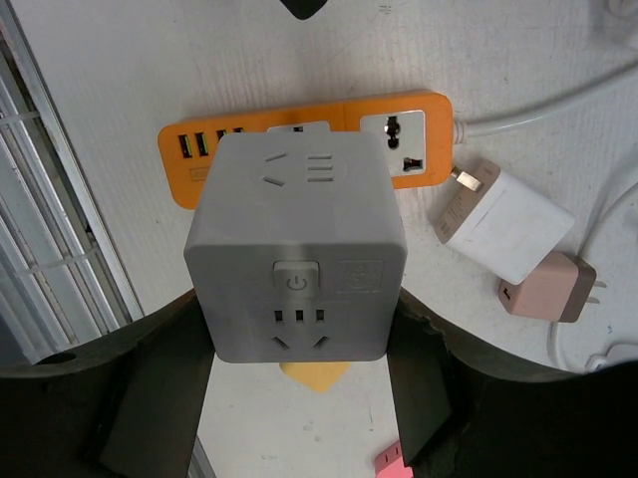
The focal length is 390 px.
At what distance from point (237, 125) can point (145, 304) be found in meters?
0.164

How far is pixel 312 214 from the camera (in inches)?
4.17

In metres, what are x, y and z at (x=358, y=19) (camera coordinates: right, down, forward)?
(0.021, -0.123, 0.211)

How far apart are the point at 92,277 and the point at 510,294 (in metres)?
0.298

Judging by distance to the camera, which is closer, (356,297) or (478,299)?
(356,297)

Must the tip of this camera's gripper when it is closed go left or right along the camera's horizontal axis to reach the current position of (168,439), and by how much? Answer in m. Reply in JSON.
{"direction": "left", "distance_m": 0.031}

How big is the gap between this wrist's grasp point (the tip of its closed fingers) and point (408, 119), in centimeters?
11.0

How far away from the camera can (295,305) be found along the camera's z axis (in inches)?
4.48

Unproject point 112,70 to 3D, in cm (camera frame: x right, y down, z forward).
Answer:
(-12.2, -10.3, 22.7)

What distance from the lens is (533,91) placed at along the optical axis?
0.221m

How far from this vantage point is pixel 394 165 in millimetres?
213

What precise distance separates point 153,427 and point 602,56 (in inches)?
10.71

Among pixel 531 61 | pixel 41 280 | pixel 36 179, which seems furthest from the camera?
pixel 41 280

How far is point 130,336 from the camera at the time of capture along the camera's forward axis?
0.295 ft

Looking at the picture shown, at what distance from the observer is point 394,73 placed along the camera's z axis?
221 millimetres

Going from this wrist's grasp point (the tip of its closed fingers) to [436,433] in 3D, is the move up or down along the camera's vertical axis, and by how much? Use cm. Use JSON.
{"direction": "down", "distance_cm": 2.3}

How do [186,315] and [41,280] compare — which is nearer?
[186,315]

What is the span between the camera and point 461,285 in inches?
10.85

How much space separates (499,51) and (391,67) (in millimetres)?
60

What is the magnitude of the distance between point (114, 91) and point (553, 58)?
0.254 metres

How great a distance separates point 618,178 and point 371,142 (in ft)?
0.654

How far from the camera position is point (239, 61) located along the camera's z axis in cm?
22.2

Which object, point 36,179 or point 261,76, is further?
point 36,179

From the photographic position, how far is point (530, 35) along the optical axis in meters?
0.210

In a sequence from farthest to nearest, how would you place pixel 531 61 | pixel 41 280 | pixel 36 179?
pixel 41 280 > pixel 36 179 > pixel 531 61

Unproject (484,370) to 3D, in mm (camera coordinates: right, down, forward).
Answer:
(28, 21, 65)

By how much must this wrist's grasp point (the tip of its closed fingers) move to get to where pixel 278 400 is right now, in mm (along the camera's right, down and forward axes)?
(-28, 115, 179)
